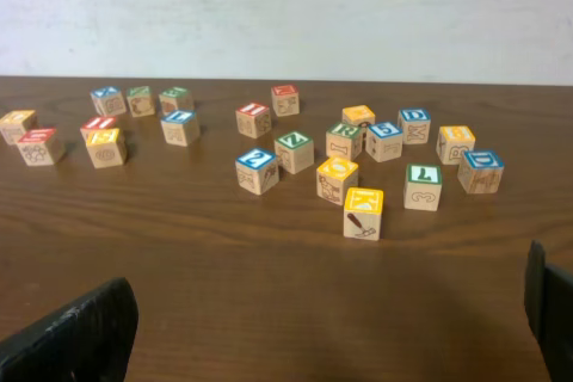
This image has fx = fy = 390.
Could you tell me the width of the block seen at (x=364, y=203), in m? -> Something like 0.031 m.
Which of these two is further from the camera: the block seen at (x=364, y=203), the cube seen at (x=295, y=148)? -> Farther: the cube
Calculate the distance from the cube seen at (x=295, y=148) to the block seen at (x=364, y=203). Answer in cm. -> They're about 10.6 cm apart.
